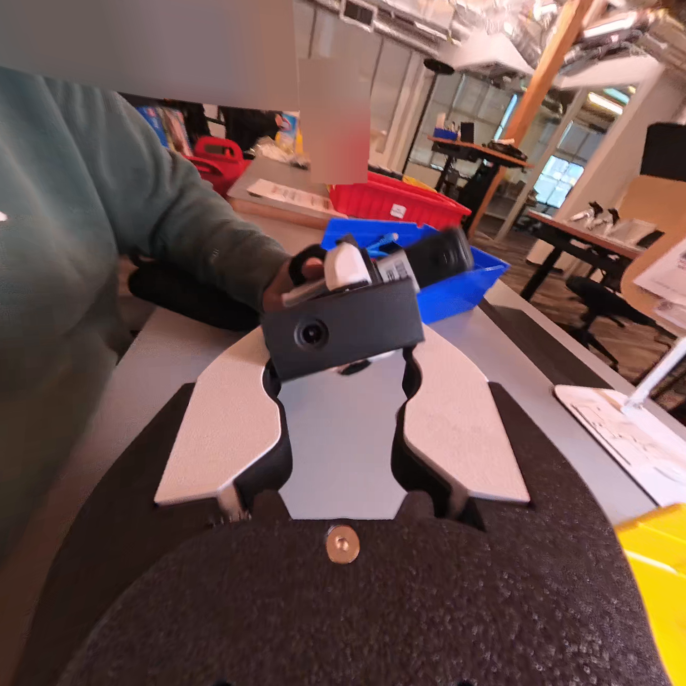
Input: Give me the depth of the red bin at pixel (393,204). Answer in a sentence.
Output: It's about 83.8 cm away.
Input: How far does the camera sit from the grey table at pixel (334,453)? Tell me briefly.
Output: Looks like 24.9 cm.
Input: Range to the blue bin at pixel (464,286)? Answer in a sentence.
Output: I'd estimate 46.1 cm.
Input: How much distance lies between the blue bin at pixel (464,286) and the sheet at pixel (631,434), point to point? Answer in a sentence.
Output: It's about 28.6 cm.
Input: dist the switch at pixel (345,334) to the grey table at pixel (334,453)? Tell me briefly.
Output: About 18.0 cm apart.
Input: For this image, is the camera closer to the sheet at pixel (631,434) or not, when compared with the switch at pixel (345,334)?
Output: No
Input: please estimate depth for the surface at (74,441)
Tell me briefly.
Output: Estimated at 20.2 cm.
Input: How much farther than the surface at (396,230) is the surface at (636,362) from the camera? Answer in a sentence.
Output: My estimate is 203.4 cm.
